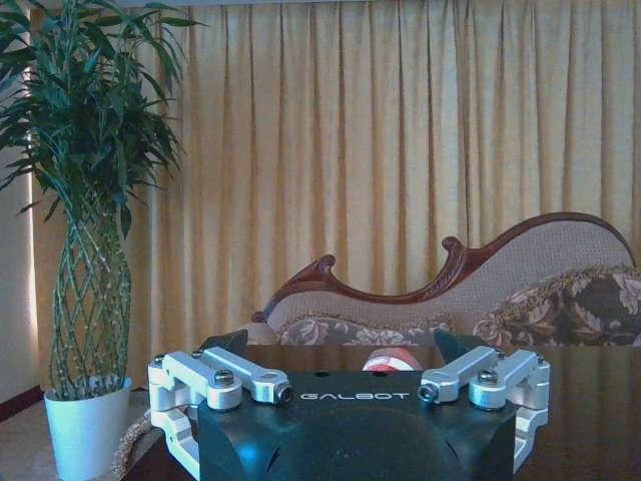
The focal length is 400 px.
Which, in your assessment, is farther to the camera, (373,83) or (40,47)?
(373,83)

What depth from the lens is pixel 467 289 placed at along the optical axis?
1.738 meters

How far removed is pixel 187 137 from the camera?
2.323 meters

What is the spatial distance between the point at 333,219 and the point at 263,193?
0.436m

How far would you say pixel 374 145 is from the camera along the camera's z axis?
229.3 cm

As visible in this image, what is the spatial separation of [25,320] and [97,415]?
111.2 centimetres

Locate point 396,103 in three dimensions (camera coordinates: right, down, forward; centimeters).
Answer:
(42.5, -82.3, 228.5)

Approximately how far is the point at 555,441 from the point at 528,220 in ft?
5.334

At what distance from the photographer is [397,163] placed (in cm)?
228.6

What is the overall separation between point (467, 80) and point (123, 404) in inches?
95.96

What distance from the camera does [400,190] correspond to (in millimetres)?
2292

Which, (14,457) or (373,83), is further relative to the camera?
(373,83)

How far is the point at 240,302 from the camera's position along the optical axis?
2.366 metres

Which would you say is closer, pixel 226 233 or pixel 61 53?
pixel 61 53

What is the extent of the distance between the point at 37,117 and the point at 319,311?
134.9 centimetres

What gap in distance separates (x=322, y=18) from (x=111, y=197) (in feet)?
5.143

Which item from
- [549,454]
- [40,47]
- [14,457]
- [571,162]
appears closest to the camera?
[549,454]

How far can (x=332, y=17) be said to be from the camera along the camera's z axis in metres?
2.292

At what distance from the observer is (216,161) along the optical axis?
2.328m

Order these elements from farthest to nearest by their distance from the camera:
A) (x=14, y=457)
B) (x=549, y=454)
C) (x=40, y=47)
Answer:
1. (x=14, y=457)
2. (x=40, y=47)
3. (x=549, y=454)

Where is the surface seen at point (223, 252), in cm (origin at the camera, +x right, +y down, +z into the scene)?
(-59.1, 4.0, 235.4)

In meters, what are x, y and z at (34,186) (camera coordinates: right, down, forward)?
(-1.720, -0.349, 2.328)

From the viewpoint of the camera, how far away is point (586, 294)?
1459 millimetres
